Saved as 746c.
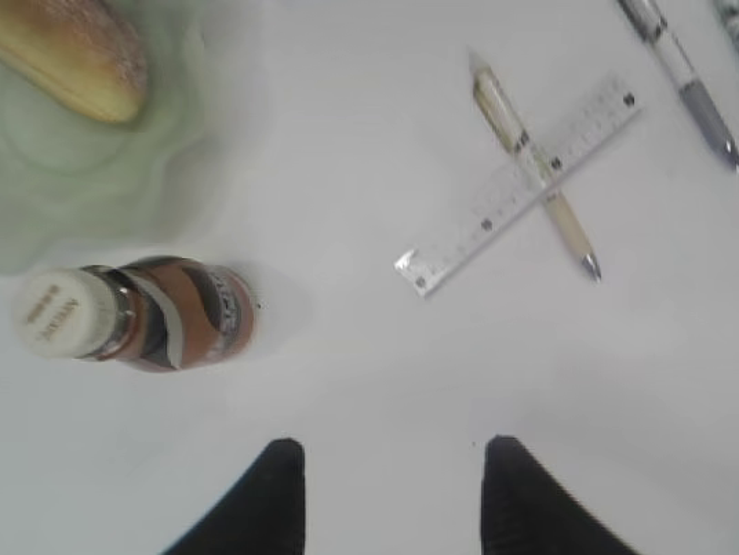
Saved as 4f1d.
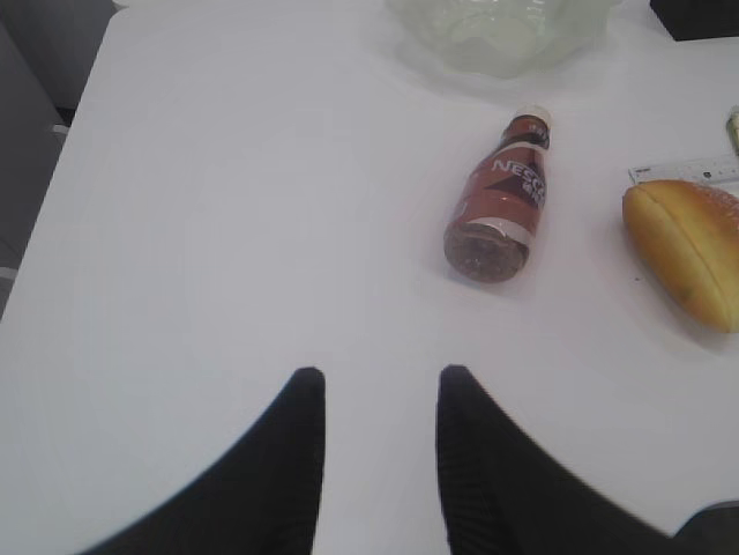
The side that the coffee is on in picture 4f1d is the right.
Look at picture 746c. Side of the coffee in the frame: left.
